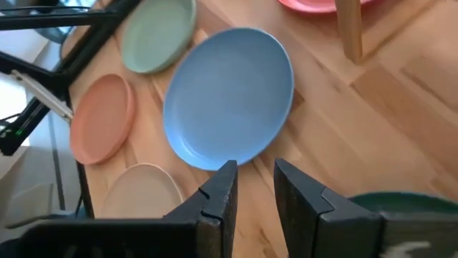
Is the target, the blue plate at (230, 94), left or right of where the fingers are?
Left
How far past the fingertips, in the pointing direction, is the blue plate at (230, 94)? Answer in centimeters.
23.1 cm
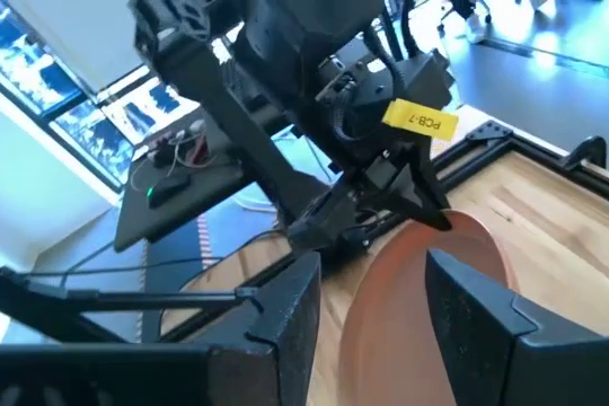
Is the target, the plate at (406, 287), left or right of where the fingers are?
Right
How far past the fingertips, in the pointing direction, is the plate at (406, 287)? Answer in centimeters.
17.4 cm
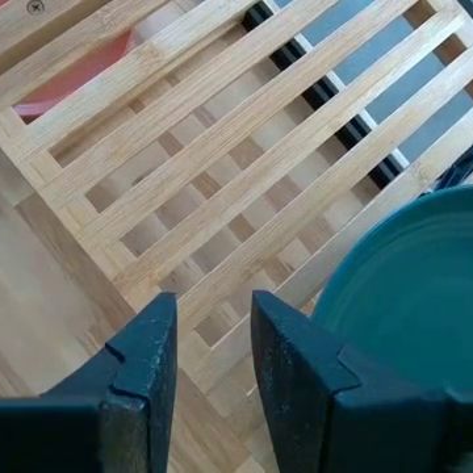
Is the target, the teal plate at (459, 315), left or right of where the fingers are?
Right
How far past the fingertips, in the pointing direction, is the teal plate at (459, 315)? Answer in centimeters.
7.5 cm
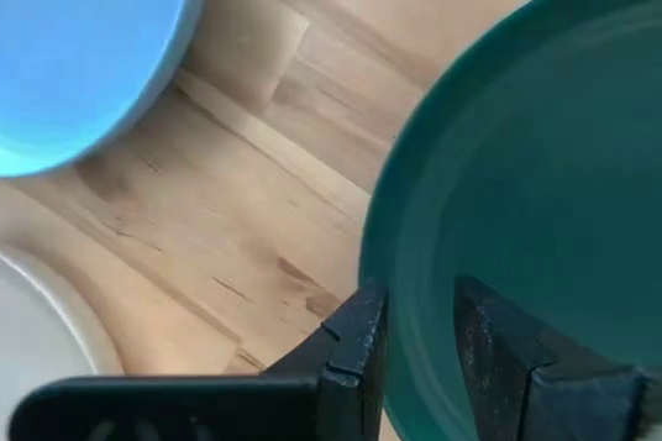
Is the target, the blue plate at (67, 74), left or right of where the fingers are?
Left
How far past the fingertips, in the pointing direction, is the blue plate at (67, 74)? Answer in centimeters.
9.3 cm
